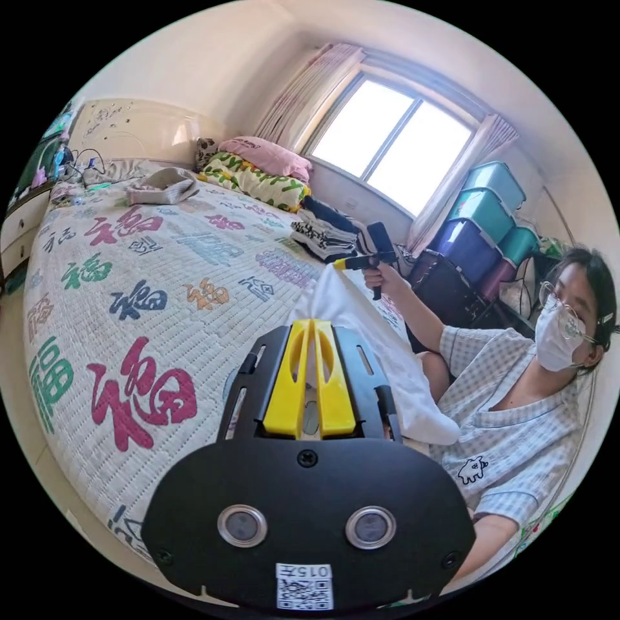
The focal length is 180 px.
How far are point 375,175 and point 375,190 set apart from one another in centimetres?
27.6

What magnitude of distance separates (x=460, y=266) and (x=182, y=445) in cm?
149.8

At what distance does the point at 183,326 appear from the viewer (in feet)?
0.650

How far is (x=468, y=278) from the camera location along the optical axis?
0.978m

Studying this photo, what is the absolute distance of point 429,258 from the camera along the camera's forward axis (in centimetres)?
111.1

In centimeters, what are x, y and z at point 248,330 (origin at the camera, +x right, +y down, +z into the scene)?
(-9.4, 2.2, 25.4)

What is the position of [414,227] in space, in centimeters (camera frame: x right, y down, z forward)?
(93.0, -81.4, 139.4)

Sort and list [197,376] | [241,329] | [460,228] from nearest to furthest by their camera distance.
[197,376] → [241,329] → [460,228]

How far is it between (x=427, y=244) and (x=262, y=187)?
4.495 feet

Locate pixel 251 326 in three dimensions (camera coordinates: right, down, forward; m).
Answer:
(-0.092, 0.016, 0.263)

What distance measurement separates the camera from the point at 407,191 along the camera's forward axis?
145.8 centimetres

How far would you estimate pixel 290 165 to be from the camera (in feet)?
3.852

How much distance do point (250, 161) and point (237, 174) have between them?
0.210m

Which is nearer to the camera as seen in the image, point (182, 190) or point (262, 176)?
point (182, 190)

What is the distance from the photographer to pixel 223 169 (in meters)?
1.032

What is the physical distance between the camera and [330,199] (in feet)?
5.113

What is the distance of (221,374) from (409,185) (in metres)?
2.180

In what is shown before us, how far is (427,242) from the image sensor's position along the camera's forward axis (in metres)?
1.246

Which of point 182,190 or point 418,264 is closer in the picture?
point 182,190

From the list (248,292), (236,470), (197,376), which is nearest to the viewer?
(236,470)

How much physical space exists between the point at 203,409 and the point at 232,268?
27.6 cm

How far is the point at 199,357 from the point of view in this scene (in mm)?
186

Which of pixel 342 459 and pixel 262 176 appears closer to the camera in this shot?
pixel 342 459
